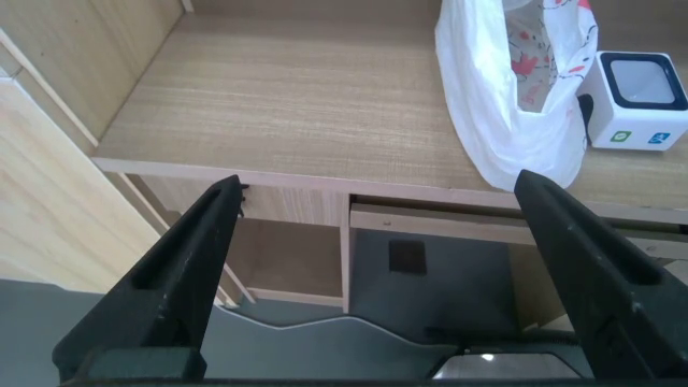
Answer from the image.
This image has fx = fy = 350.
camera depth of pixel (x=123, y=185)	485 millimeters
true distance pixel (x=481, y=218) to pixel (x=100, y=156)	510 millimeters
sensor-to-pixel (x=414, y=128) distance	454 millimeters
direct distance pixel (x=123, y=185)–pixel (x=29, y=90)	165 millimeters
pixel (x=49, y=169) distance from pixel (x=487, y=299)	1069 millimeters
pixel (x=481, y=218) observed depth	501 millimeters
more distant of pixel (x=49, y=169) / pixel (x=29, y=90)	pixel (x=49, y=169)
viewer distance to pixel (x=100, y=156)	422 millimeters
